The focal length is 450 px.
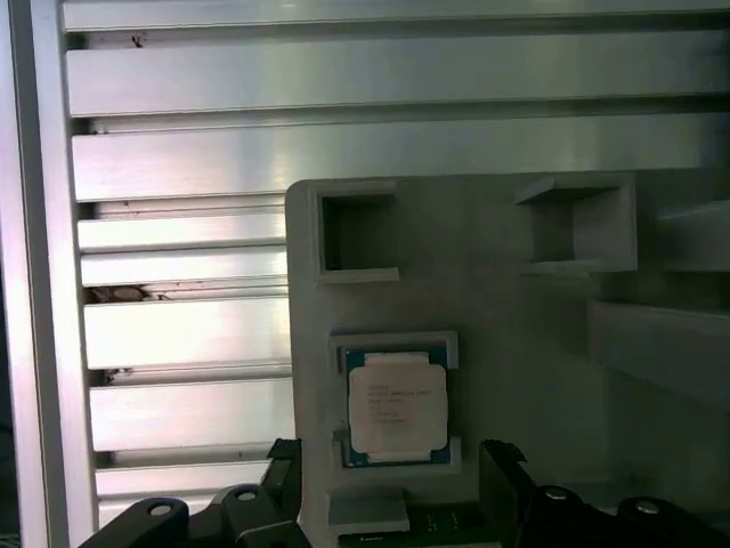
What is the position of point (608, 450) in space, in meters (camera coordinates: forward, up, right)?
(0.216, -0.083, 0.118)

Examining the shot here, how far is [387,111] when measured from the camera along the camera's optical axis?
0.704 feet

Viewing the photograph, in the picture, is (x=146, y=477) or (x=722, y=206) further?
(x=146, y=477)

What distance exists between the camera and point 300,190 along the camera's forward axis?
0.683ft

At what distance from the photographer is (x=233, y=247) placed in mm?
215

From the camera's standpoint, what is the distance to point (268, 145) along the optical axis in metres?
0.213

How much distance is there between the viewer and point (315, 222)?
17.1 cm

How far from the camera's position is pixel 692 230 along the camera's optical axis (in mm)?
194

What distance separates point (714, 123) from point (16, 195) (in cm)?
33.6

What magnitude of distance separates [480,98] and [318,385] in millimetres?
156

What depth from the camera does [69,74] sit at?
20.9cm

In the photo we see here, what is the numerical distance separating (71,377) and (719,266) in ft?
0.956

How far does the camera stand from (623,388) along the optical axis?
0.215 metres

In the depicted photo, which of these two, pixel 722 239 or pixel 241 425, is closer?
pixel 722 239

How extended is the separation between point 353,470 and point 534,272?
0.395 ft

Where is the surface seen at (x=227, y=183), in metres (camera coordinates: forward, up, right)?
(0.213, 0.046, -0.065)

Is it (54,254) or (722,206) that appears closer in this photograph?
(722,206)

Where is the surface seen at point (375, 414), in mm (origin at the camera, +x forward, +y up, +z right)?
(197, -59, 5)

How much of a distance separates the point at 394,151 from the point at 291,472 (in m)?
0.148

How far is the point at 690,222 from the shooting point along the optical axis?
0.194 metres
